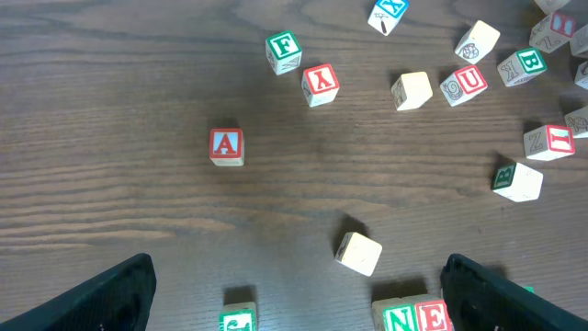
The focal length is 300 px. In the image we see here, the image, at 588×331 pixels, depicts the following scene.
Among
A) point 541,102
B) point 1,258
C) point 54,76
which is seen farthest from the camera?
point 541,102

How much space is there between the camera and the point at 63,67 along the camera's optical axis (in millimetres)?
321

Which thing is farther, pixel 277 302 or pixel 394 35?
pixel 394 35

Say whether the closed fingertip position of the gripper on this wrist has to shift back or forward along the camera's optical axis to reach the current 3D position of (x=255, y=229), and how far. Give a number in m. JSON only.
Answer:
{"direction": "forward", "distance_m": 0.203}

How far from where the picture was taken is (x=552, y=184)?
338 mm

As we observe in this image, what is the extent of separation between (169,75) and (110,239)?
0.180 metres

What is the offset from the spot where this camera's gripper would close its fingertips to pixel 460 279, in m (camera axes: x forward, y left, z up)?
(-0.013, -0.047, 0.002)

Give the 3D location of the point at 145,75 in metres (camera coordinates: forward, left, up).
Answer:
(0.327, 0.166, 0.099)

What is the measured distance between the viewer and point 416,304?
266 mm

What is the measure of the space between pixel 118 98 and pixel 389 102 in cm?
29.9

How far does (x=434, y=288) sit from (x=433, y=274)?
13 millimetres

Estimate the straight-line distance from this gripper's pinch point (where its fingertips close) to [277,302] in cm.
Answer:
21.3

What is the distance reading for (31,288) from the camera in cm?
26.8

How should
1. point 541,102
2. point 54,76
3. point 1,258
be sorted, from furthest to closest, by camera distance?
point 541,102, point 54,76, point 1,258

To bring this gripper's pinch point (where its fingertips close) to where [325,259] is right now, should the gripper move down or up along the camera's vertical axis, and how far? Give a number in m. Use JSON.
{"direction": "down", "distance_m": 0.060}

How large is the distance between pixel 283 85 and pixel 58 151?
24.2cm

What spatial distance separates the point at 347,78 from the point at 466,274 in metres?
0.297

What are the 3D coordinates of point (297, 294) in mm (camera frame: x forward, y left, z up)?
(287, -1, -124)

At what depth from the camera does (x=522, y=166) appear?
1.004ft

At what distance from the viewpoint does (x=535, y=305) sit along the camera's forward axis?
62 mm

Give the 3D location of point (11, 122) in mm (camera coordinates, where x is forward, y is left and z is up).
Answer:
(302, 291, 44)

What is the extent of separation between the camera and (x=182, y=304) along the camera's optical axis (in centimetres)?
27.6

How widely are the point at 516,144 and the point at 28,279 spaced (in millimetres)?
524

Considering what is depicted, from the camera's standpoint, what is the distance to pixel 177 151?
1.017 feet

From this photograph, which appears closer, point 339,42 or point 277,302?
point 277,302

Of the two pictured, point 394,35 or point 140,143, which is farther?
point 394,35

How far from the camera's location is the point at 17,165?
0.293 meters
